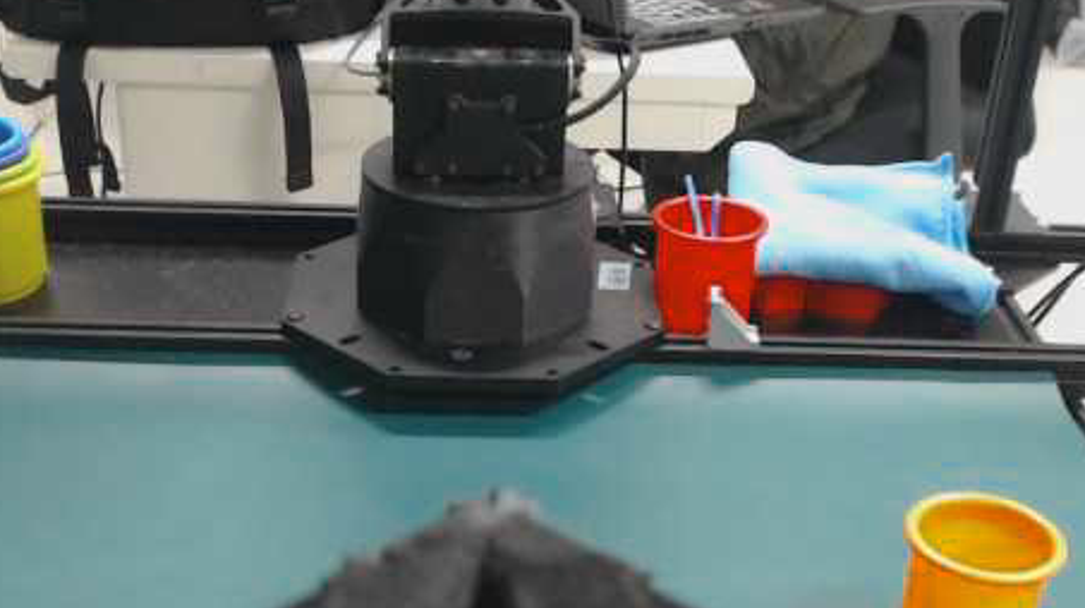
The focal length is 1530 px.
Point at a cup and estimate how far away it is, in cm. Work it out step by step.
Pixel: (698, 262)
Opposite edges: (657, 266), (755, 266)
Apparent span = 755 - 657 = 98 px
Physical span ~ 5.3 cm
Depth = focal length * physical span / apparent span = 1530 * 5.3 / 98 = 82.7 cm
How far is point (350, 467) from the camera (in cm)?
73.4
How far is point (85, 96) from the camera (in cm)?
138.9
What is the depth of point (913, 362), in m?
0.83
